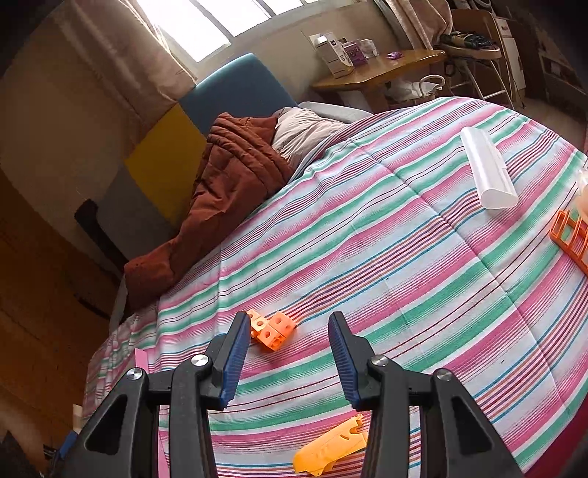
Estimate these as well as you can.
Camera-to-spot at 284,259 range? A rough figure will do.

32 cm

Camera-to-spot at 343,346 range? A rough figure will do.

9 cm

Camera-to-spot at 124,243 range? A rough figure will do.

95 cm

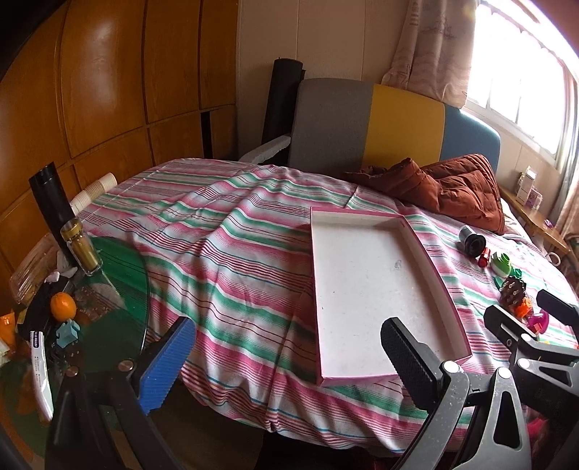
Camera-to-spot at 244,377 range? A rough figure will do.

20 cm

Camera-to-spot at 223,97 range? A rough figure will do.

110 cm

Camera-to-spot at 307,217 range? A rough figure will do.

43 cm

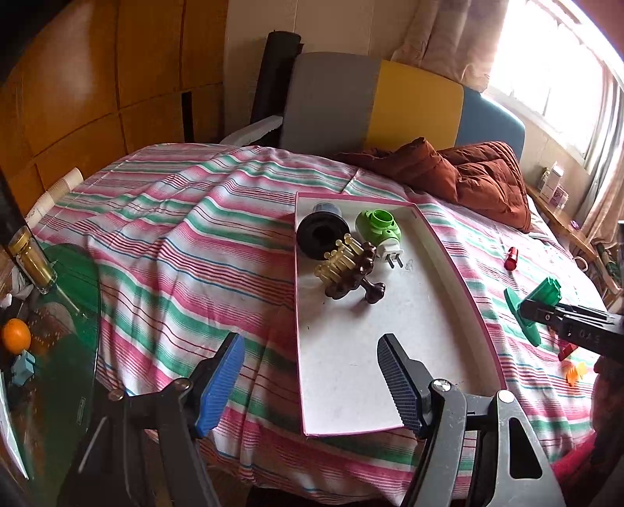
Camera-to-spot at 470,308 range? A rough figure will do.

22 cm

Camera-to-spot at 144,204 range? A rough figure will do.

34 cm

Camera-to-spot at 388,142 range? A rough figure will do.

86 cm

